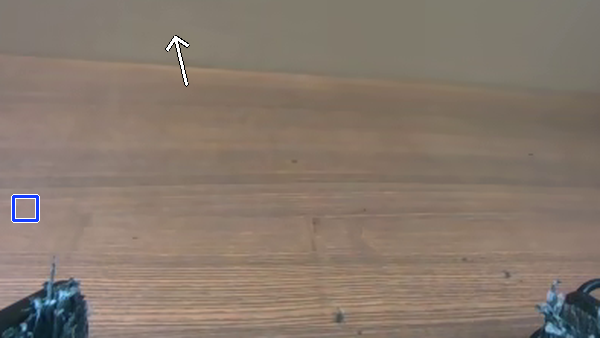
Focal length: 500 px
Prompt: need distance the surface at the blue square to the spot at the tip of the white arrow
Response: 11.5 inches.

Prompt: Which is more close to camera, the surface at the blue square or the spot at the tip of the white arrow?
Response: The surface at the blue square.

